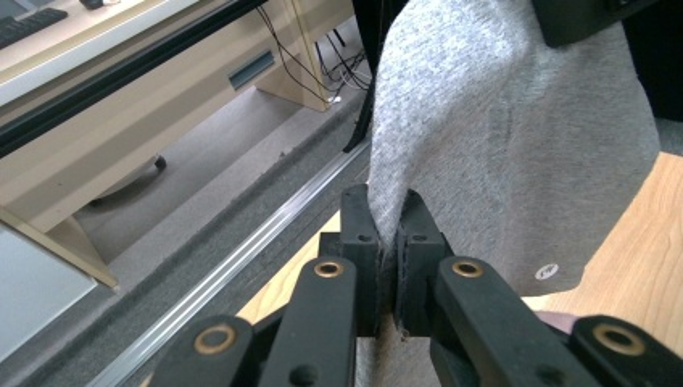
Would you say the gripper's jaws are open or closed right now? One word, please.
Closed
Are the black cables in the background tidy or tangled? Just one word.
Tangled
From the camera, how far is the small white label located at (545, 271)? No need to be exact.
The depth is 0.21 meters.
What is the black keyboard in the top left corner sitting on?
The keyboard is sitting on a desk.
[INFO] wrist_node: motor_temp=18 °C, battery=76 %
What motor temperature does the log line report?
The log reports a motor temperature of 18 °C.
Give me the direct distance from the small white label located at (545, 271) to the spot at (33, 329). No need to be exact.
roughly 1.48 meters
